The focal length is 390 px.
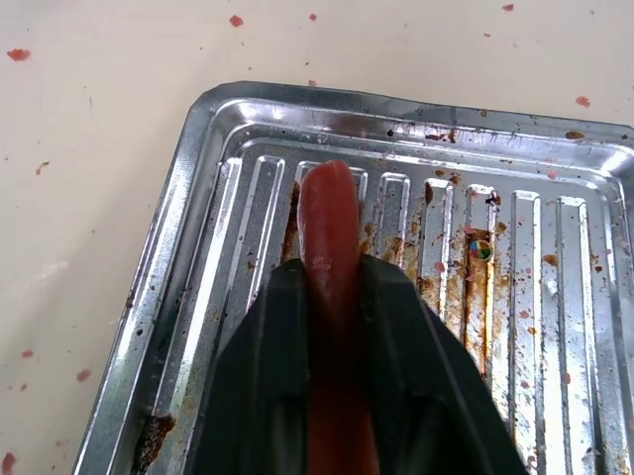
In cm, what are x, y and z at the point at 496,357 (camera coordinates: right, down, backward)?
(5.7, 3.7, -11.9)

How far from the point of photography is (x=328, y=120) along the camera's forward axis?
136mm

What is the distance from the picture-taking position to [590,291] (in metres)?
0.127

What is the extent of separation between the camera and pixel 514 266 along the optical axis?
0.425 ft

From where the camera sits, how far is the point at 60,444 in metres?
0.114

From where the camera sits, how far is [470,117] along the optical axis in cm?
13.0

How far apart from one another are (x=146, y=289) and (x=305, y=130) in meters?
0.076

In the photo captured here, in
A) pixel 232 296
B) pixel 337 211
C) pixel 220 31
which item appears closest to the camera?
pixel 337 211

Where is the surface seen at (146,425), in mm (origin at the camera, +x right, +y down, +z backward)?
(-45, 52, -107)

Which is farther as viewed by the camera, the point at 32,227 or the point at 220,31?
the point at 220,31

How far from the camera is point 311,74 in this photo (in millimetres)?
164

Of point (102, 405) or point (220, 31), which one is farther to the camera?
point (220, 31)

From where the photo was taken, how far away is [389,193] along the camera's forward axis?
138 millimetres

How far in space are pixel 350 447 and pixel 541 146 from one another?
11.9 centimetres

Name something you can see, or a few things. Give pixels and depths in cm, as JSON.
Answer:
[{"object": "dark red sausage", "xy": [327, 203], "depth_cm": 8.8}]

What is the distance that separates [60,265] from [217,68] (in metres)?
0.099

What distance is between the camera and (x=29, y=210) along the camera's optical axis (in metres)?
0.142

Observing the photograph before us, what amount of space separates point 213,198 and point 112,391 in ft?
0.213
